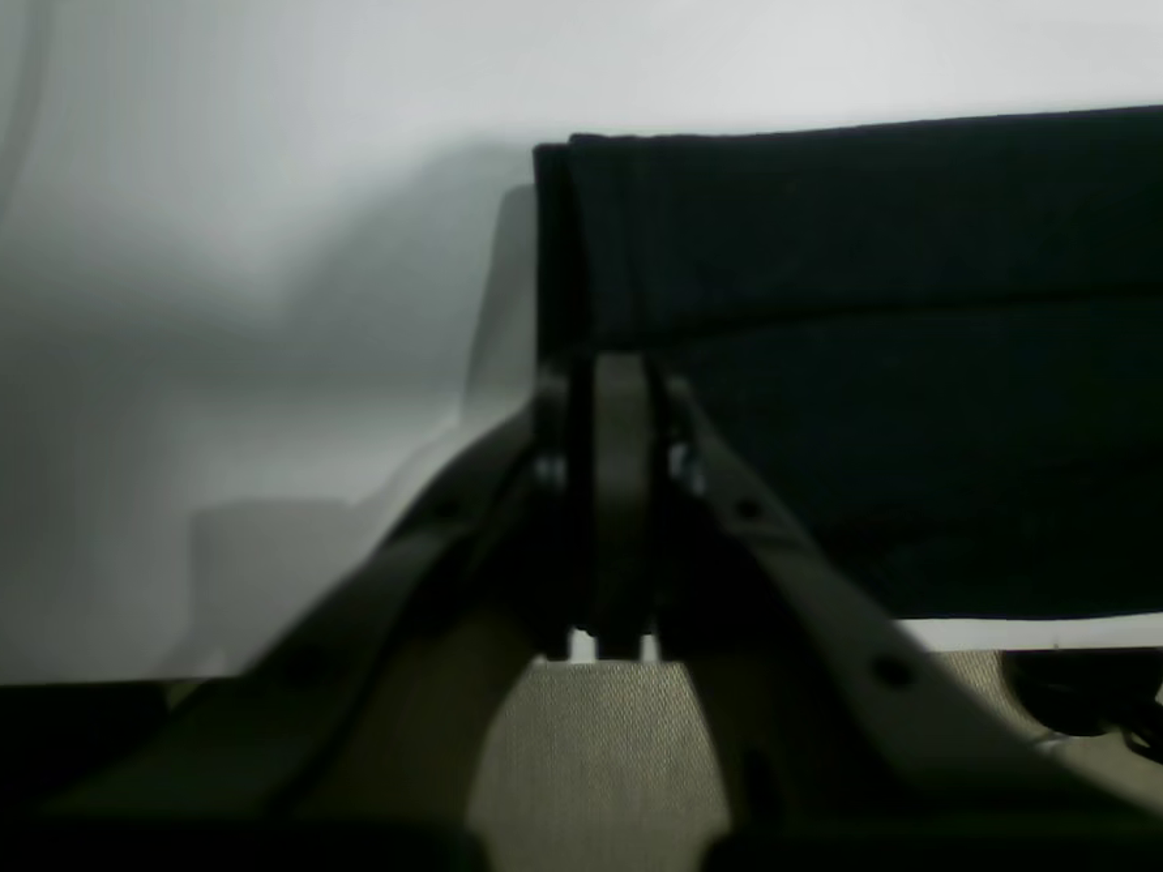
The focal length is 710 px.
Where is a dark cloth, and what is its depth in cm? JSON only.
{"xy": [1038, 332], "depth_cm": 19.4}
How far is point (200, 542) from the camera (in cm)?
23.0
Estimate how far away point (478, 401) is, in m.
0.219
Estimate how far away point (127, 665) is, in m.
0.238
